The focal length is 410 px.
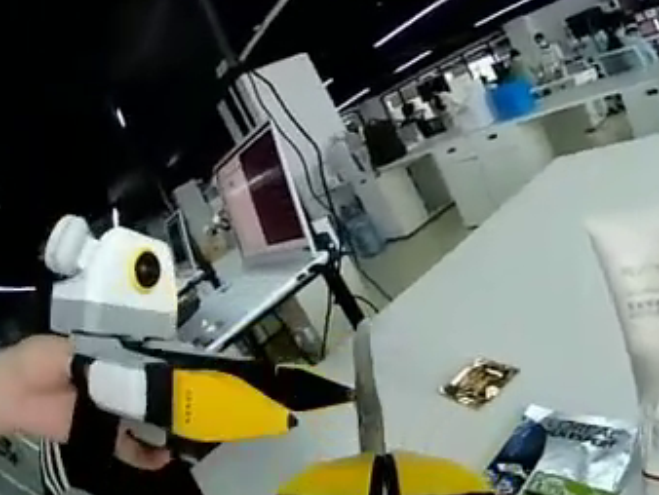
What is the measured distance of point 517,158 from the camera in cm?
243.5

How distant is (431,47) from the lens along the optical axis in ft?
16.10

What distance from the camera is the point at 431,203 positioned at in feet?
12.67

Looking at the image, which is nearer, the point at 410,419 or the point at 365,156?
the point at 410,419

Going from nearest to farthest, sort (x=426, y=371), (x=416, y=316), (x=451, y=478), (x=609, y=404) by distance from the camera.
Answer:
(x=451, y=478), (x=609, y=404), (x=426, y=371), (x=416, y=316)

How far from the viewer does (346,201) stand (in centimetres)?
408.1

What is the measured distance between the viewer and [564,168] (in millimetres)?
907

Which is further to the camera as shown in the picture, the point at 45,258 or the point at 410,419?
the point at 410,419

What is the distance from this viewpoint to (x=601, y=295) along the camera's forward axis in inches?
15.20

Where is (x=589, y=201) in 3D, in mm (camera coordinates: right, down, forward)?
(468, -90, 634)

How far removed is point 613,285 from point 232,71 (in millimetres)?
484

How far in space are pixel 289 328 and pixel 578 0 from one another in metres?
5.07

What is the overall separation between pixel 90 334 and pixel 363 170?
373.1 centimetres

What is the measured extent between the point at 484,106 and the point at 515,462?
9.501 ft

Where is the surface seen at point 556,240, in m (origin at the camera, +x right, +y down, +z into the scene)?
(0.355, -0.014, 0.575)

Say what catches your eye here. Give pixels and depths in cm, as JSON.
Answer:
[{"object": "computer monitor", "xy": [262, 193], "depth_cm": 73.9}, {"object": "white tube", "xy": [652, 369], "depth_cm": 14.6}]

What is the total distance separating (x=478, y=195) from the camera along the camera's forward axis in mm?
2866

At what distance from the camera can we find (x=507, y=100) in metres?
2.53
